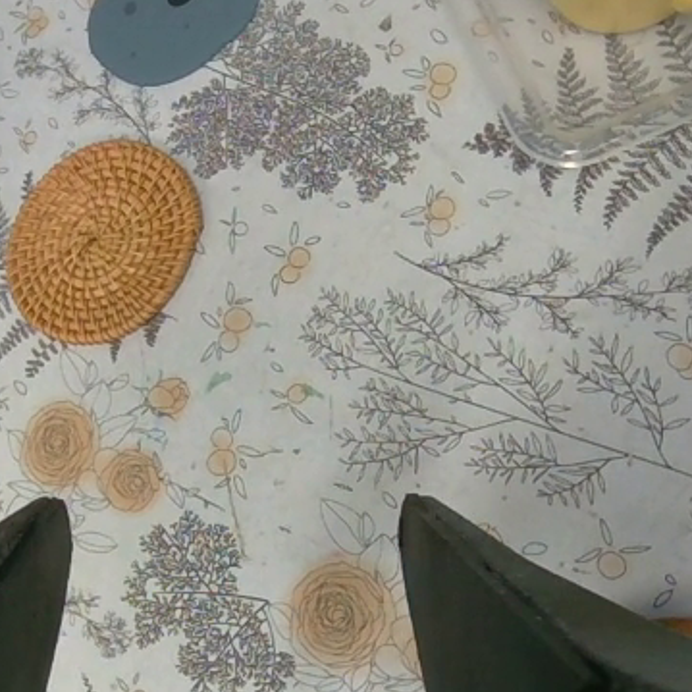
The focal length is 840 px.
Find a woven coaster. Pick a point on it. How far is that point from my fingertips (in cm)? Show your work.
Where the fingertips would meet: pixel (233, 517), depth ≈ 14.9 cm
Woven coaster: pixel (106, 226), depth ≈ 38.2 cm
Forward = object depth - fingertip depth = 38.2 - 14.9 = 23.3 cm
Right of the fingertips ≈ -5.9 cm
Down from the fingertips ≈ -10.4 cm
Straight-line distance = √(forward² + right² + down²) = √(23.3² + (-5.9)² + (-10.4)²) = 26.2 cm
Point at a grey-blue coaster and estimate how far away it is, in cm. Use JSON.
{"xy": [176, 8], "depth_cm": 40.0}
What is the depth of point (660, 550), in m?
0.282
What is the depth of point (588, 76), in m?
0.322
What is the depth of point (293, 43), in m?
0.373
